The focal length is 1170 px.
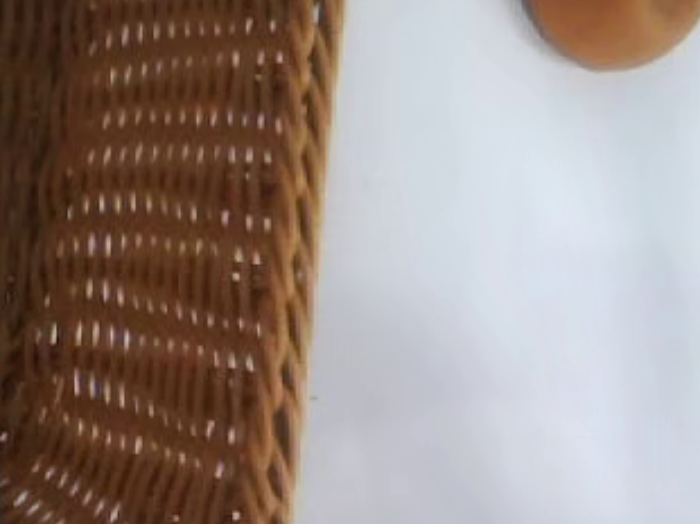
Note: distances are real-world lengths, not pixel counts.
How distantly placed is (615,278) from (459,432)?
0.113 meters

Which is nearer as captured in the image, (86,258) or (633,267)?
(86,258)

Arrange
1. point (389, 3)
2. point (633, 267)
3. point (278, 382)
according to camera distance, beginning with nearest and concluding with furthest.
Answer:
point (278, 382), point (389, 3), point (633, 267)

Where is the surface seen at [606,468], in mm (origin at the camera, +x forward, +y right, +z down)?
(521, 115, 92)

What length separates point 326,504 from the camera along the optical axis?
1.360 feet

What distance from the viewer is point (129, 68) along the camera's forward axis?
302mm

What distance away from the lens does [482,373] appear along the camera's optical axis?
0.463 meters

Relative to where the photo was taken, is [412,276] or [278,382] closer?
[278,382]

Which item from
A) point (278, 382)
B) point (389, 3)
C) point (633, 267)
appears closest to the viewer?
point (278, 382)

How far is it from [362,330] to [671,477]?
21.6 centimetres

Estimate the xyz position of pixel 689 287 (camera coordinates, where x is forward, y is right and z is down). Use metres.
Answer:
(0.555, 0.163, 0.013)

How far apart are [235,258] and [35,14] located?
90 millimetres

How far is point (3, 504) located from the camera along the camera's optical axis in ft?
0.979

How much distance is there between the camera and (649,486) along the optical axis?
21.45 inches

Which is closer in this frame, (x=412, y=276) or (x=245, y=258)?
(x=245, y=258)

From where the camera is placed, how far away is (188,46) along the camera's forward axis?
0.292m

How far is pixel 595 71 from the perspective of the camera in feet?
1.612

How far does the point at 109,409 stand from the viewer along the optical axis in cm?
29.7

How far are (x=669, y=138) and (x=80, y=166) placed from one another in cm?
32.0

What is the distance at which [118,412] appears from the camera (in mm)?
295

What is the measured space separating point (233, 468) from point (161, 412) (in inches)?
1.13

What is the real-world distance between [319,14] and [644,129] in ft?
0.945

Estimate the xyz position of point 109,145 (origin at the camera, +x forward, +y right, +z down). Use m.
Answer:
(0.302, -0.061, -0.030)
